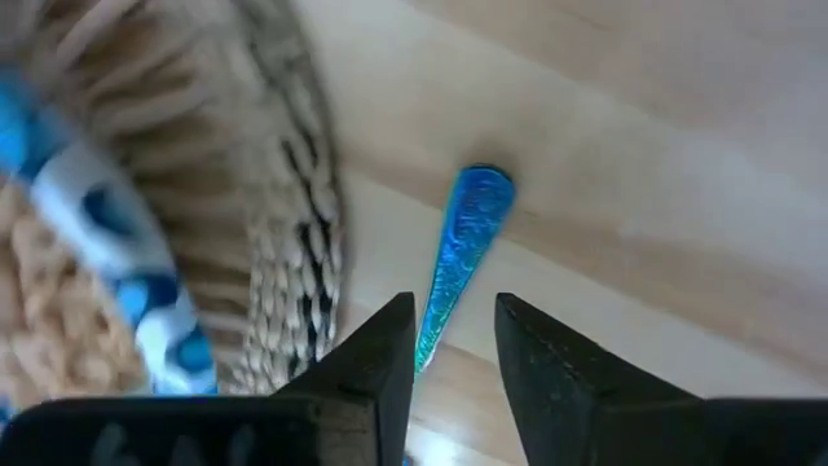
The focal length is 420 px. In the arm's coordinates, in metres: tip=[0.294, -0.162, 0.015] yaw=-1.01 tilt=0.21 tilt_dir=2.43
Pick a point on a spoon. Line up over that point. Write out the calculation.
Spoon: pixel (456, 259)
Going straight down, the gripper lands at: (463, 277)
Gap right in the image: about -0.002 m
Gap up in the image: about 0.006 m
Image right, in the arm's axes = (cos(yaw), sin(yaw)) = (cos(-1.01), sin(-1.01)) = (0.532, -0.847)
Image up, in the arm's axes = (-sin(yaw), cos(yaw)) = (0.847, 0.532)
Move = gap right * image right + gap up * image up = -0.002 * (0.532, -0.847) + 0.006 * (0.847, 0.532) = (0.004, 0.005) m
Goal = tip + move = (0.294, -0.162) + (0.004, 0.005) = (0.298, -0.157) m
Distance to move = sqrt(0.004^2 + 0.005^2) = 0.006 m
Already lined up (within 0.02 m)? 0.006 < 0.02, so yes
